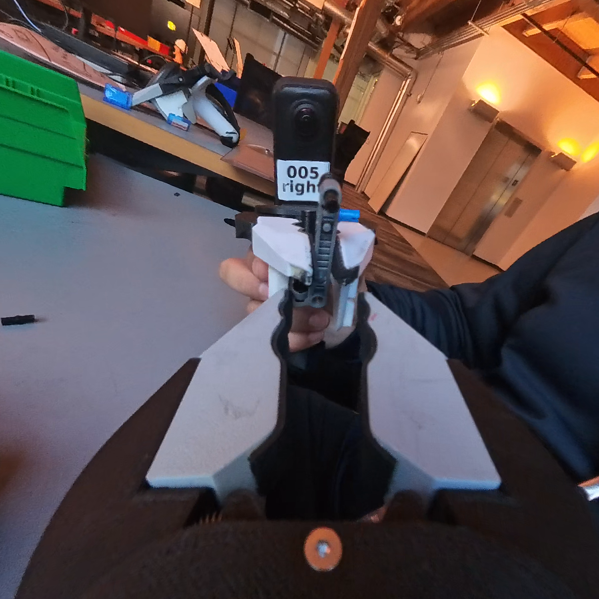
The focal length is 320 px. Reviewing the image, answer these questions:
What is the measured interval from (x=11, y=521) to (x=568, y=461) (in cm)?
28.7

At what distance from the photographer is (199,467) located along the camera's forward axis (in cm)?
6.5

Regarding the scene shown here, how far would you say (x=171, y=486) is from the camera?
6.2cm

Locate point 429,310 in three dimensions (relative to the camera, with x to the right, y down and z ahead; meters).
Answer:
(0.150, 0.015, 0.354)

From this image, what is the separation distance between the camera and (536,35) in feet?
14.864

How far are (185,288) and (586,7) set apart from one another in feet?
16.567

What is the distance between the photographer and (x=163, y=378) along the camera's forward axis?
0.754ft

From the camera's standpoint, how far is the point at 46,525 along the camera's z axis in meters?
0.140

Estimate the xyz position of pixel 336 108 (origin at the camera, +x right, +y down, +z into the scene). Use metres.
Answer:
(0.027, -0.126, 0.224)

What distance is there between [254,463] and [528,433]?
2.39 inches

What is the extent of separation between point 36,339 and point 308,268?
0.661ft

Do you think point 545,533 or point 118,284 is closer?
point 545,533

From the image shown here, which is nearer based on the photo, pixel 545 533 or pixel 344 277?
pixel 545 533

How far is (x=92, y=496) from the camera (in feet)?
0.201

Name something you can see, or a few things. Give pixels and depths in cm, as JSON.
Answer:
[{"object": "green bin", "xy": [4, 119], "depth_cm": 32.6}]

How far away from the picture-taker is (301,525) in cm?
5.0

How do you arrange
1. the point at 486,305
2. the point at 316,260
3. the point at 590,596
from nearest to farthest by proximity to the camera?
the point at 590,596, the point at 316,260, the point at 486,305

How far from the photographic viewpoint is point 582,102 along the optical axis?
4.686 m
